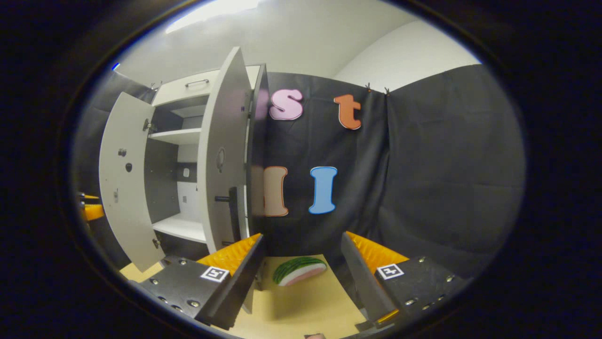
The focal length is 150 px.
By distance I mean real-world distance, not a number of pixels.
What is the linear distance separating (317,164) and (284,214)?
14.52 inches

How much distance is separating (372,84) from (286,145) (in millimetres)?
1089

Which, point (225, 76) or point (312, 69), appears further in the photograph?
point (312, 69)

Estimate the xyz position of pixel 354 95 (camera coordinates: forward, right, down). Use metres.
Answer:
(0.867, 0.366, -0.602)

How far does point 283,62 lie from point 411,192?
7.567 feet

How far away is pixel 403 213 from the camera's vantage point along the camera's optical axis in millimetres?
697

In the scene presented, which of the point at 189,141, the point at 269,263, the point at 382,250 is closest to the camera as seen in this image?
the point at 382,250

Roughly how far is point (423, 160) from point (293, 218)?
2.704 feet

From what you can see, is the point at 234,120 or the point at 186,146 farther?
the point at 186,146

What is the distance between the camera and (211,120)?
7.18 inches

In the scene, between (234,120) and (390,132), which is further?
(390,132)

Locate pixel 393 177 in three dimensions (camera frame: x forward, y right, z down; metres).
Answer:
(0.811, 0.571, 0.028)

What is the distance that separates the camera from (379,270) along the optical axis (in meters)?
0.066

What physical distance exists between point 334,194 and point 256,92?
719mm

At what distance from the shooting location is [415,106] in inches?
25.10

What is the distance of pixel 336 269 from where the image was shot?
0.898 metres

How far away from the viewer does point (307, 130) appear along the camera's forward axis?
0.809 m

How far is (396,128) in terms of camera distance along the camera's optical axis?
811 millimetres

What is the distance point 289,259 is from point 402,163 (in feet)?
3.165

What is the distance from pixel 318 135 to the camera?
0.821m

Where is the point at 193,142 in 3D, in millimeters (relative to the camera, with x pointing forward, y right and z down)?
(598, -539, -174)

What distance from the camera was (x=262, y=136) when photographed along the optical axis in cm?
64.5

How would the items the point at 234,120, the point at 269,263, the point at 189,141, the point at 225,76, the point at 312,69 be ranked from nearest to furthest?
the point at 225,76
the point at 234,120
the point at 189,141
the point at 269,263
the point at 312,69
